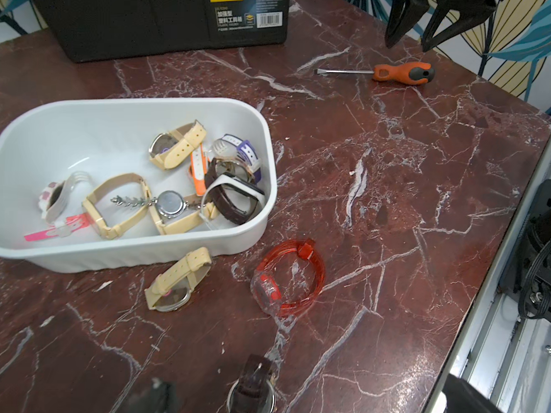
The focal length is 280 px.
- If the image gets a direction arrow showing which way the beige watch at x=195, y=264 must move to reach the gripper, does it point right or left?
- Right
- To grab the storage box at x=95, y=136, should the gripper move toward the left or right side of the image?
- Left
